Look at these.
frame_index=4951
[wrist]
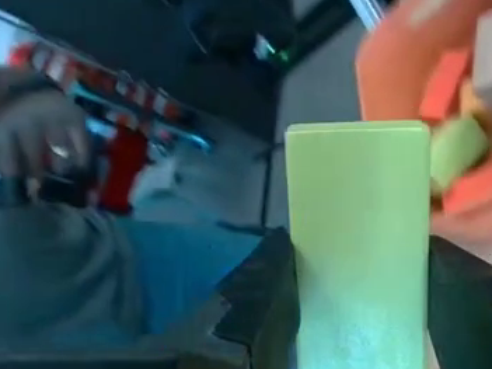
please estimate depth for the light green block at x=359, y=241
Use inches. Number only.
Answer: 3.6
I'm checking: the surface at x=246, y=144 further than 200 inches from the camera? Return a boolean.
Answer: false
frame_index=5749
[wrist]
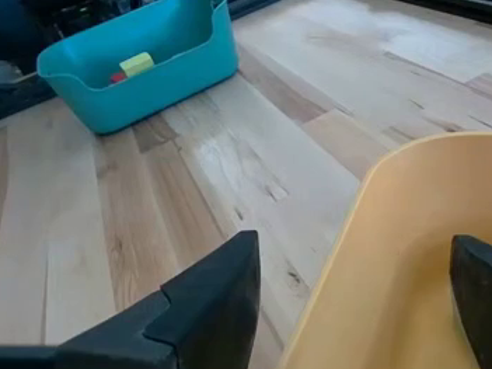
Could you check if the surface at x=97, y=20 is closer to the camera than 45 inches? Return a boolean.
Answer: true
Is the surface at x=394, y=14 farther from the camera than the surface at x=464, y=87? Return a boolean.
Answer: true
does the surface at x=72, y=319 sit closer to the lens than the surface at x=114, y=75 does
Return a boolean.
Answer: true
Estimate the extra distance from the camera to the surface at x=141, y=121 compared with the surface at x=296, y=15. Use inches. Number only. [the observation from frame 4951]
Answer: 98.5
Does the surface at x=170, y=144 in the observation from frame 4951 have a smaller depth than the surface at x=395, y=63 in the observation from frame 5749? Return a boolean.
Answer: false
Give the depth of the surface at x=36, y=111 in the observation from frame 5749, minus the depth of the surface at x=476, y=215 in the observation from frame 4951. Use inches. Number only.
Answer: 15.4
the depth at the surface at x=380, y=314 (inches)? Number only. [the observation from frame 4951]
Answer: 3.7
